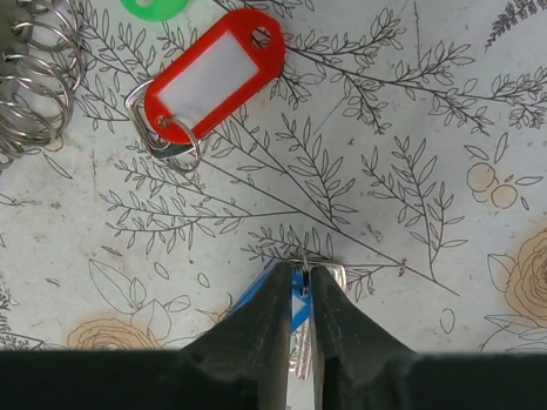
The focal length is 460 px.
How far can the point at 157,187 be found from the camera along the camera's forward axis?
0.511ft

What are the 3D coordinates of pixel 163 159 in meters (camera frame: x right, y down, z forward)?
(-0.035, -0.015, 0.152)

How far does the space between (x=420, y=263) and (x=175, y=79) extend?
9.9 centimetres

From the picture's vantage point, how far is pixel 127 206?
16.0 centimetres

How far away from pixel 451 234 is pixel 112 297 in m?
0.12

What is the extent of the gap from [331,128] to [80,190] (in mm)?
87

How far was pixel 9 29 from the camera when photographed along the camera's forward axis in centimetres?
13.7

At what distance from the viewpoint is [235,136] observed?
14.7cm

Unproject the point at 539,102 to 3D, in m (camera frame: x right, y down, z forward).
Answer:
(0.079, -0.031, 0.132)

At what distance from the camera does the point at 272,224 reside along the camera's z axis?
0.16 metres

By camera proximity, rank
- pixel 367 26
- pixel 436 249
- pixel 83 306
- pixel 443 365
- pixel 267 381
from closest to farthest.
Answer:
pixel 443 365 < pixel 267 381 < pixel 367 26 < pixel 436 249 < pixel 83 306

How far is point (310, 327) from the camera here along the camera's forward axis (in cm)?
16.7

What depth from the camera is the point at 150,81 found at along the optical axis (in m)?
0.14

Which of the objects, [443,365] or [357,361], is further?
[357,361]

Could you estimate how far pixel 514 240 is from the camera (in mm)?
148

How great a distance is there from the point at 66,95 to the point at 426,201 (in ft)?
0.39

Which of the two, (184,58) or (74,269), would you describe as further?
(74,269)
